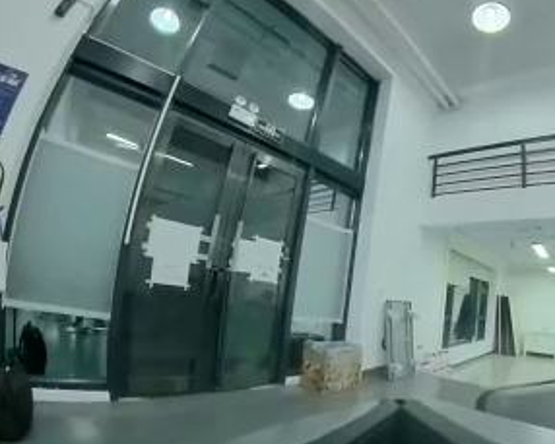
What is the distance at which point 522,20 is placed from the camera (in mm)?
2627

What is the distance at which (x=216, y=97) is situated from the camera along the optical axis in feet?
9.472

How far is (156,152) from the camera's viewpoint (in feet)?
8.681

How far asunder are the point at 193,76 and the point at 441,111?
4117mm

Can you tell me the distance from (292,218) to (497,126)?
11.140 ft

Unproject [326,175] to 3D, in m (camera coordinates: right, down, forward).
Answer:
(0.587, -0.584, 3.647)

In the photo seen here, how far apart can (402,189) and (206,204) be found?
2725 mm

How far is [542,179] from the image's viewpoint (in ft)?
9.004

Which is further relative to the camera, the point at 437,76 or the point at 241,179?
the point at 437,76

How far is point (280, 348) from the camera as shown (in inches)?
120.98

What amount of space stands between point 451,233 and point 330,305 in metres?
2.639

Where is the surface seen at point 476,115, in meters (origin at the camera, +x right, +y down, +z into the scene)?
(3.063, -1.896, 3.936)

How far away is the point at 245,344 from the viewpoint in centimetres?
290.6

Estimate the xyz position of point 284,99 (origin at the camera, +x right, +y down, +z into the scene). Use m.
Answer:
(0.023, -1.440, 3.510)

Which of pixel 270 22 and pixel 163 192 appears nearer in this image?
pixel 163 192

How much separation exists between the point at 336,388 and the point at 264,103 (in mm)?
3232

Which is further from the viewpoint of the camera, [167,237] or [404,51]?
[404,51]

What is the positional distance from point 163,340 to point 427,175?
4337mm

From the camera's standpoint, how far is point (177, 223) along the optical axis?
2.709 m

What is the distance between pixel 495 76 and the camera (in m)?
3.722

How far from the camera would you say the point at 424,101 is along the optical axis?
14.891ft
